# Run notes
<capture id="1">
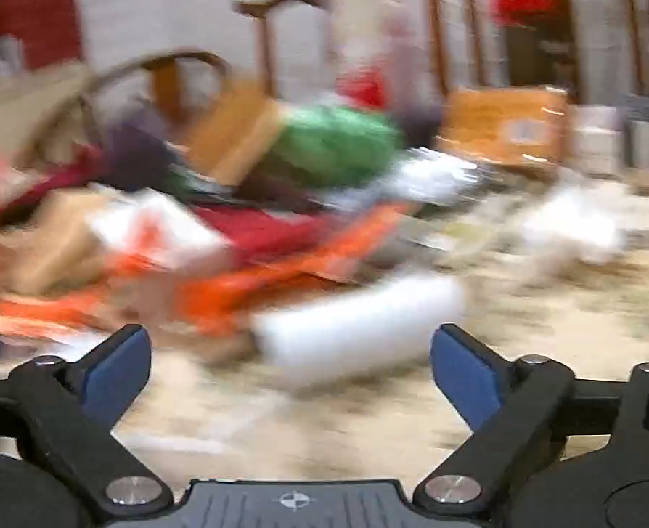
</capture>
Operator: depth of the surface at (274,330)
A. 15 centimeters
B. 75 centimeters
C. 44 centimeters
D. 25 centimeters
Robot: D
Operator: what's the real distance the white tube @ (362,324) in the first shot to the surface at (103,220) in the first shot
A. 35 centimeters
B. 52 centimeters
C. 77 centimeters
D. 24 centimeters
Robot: D
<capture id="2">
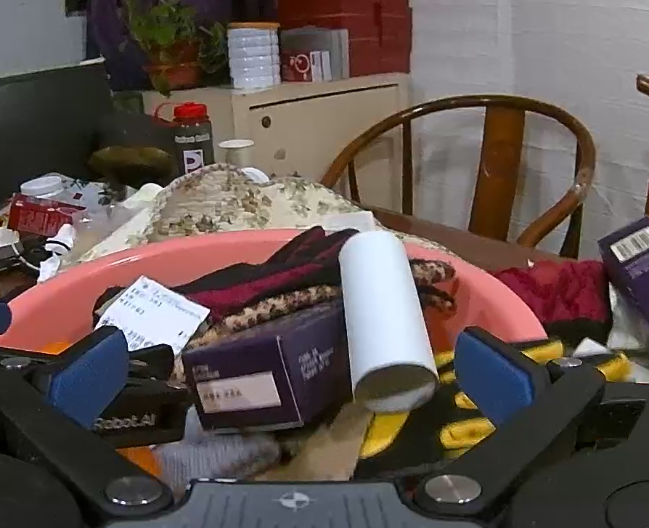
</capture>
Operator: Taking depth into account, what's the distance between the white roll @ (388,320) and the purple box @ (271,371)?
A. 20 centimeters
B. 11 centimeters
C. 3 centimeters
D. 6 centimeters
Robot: D
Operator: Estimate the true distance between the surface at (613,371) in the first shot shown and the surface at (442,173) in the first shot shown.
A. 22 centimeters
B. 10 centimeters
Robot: A
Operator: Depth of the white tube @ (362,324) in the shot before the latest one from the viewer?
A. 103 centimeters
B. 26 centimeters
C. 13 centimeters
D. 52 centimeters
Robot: B
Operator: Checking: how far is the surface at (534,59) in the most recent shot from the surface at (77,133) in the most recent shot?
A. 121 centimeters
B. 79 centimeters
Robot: A
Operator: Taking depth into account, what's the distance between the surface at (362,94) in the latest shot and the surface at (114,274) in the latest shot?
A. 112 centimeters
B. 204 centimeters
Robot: A
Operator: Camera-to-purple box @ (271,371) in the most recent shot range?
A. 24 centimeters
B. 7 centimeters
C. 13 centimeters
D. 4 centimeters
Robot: A
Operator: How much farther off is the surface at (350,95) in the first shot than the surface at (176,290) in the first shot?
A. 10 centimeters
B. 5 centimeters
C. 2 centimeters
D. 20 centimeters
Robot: D
